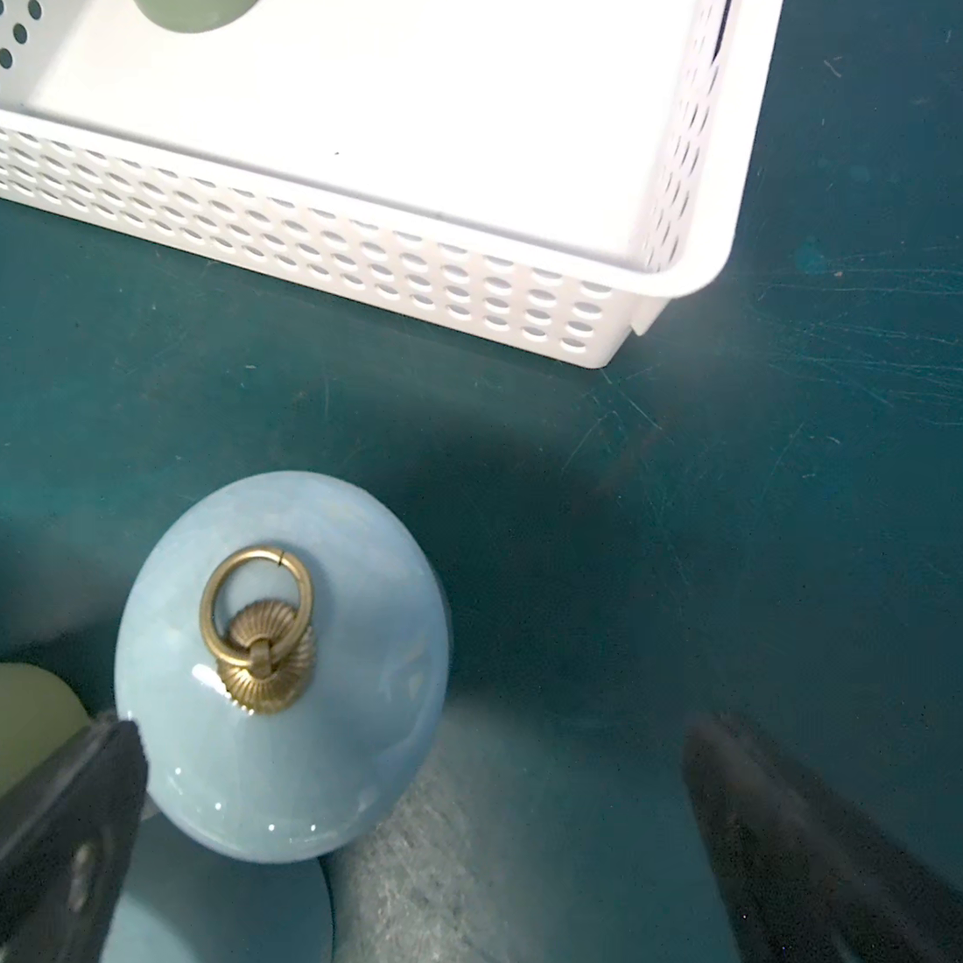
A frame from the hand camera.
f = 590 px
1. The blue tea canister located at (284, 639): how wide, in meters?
Roughly 0.080 m.
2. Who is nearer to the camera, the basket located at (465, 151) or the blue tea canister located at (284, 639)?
The blue tea canister.
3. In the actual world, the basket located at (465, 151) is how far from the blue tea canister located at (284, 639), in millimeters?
Roughly 229 mm.
